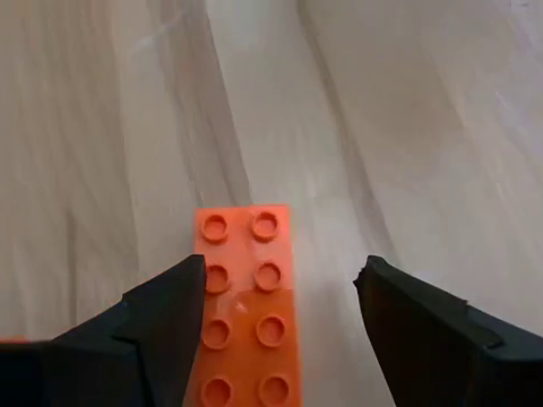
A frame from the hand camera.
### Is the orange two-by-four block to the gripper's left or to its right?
left

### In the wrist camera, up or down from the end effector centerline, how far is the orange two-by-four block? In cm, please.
down: 2.2 centimetres

